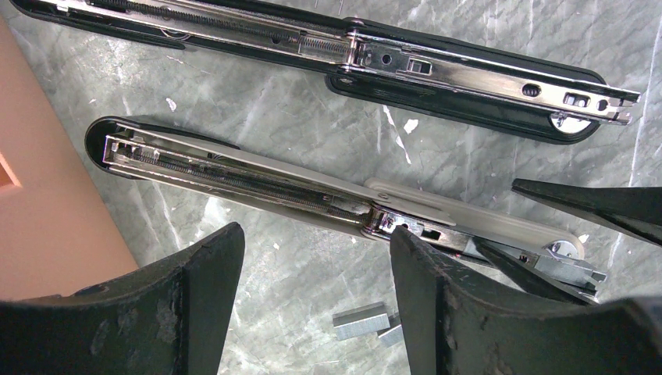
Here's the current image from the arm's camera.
Could you estimate how far the stapler at (258, 176) is from the fingertips of the gripper, in cm? Use a full sentence.
The gap between the jaw tips and the stapler at (258, 176) is about 4.4 cm.
